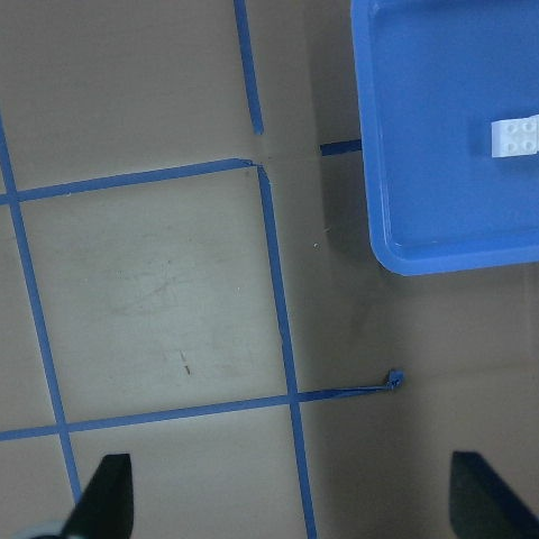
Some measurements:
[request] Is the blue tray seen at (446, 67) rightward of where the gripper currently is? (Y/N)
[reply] Y
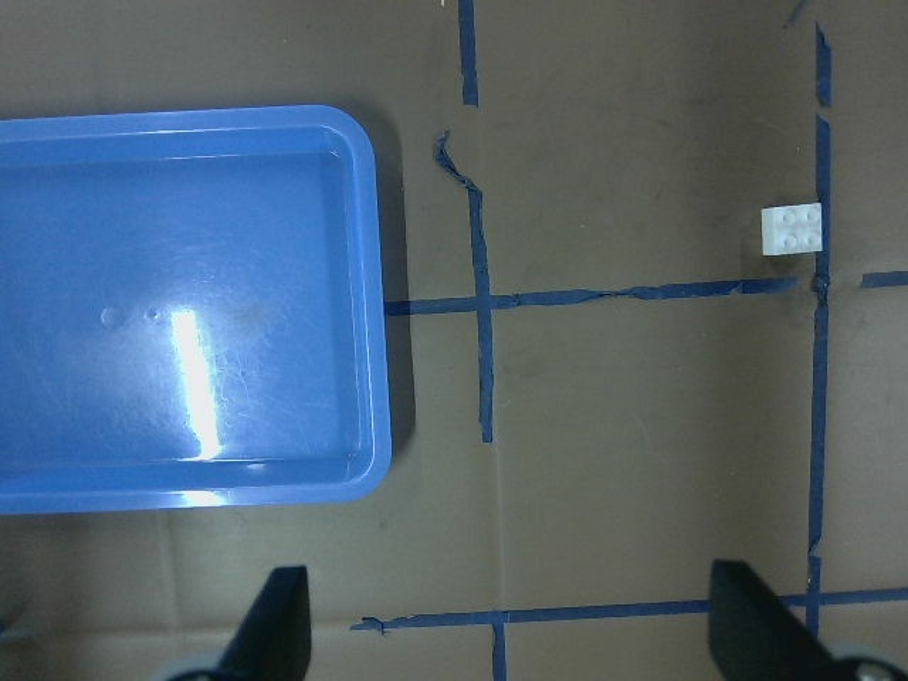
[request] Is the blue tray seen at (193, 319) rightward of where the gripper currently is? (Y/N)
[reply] N
